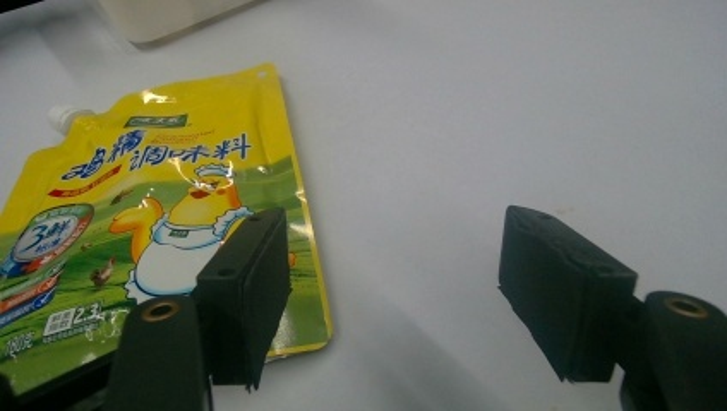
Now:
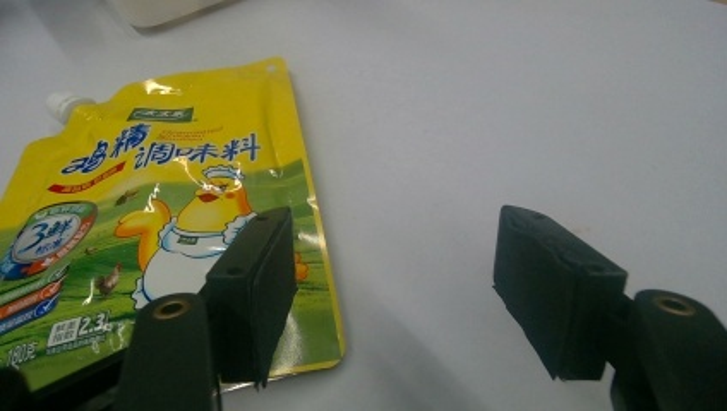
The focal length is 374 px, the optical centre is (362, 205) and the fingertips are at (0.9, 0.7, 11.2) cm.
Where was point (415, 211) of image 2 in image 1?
[404, 201]
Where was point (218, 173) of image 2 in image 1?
[210, 172]
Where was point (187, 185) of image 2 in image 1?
[180, 184]
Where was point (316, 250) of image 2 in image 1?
[304, 240]
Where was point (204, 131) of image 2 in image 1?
[197, 134]
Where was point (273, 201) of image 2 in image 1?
[262, 195]
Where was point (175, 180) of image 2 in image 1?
[168, 180]
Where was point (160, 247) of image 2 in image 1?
[152, 240]
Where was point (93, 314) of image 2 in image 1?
[87, 304]
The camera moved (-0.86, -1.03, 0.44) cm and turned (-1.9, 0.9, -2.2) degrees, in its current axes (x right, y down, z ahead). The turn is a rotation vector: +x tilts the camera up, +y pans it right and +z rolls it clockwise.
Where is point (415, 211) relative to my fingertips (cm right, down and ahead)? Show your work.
Match in image 1: (404, 201)
Lens distortion: small
With the camera's turn undone = (404, 201) rotated by (1.9, -0.9, 2.2) degrees = (398, 190)
Parallax in y = 190 - 211 = -21 px
Pixels from centre = 190 - 205 = -15 px
Depth = (focal length × move down - pixels from centre × move ahead) / parallax = (374 × (-1.03) - (-15) × 0.44) / (-21) = (-385.22 - (-6.6)) / (-21) = -378.62 / (-21) = 18.0 cm
Right of the camera = (x - centre x) × depth / focal length = (415 - 362) × 18.0 / 374 = 2.6 cm
Down from the camera = (y - centre y) × depth / focal length = (211 - 205) × 18.0 / 374 = 0.3 cm
Offset = (right, down, depth) - fingertips = (2.6, 0.3, 18.0) - (0.9, 0.7, 11.2) = (1.7, -0.4, 6.8) cm
Between the fingers? no
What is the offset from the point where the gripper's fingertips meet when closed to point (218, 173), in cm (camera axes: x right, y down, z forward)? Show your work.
Match in image 1: (210, 172)
Lens distortion: small
With the camera's turn undone = (210, 172) rotated by (1.9, -0.9, 2.2) degrees = (204, 153)
Parallax in y = 153 - 173 = -20 px
Pixels from centre = 153 - 205 = -52 px
Depth = (focal length × move down - pixels from centre × move ahead) / parallax = (374 × (-1.03) - (-52) × 0.44) / (-20) = (-385.22 - (-22.88)) / (-20) = -362.34 / (-20) = 18.1 cm
Right of the camera = (x - centre x) × depth / focal length = (218 - 362) × 18.1 / 374 = -7.0 cm
Down from the camera = (y - centre y) × depth / focal length = (173 - 205) × 18.1 / 374 = -1.5 cm
Offset = (right, down, depth) - fingertips = (-7.0, -1.5, 18.1) - (0.9, 0.7, 11.2) = (-7.9, -2.2, 6.9) cm
Between the fingers? no
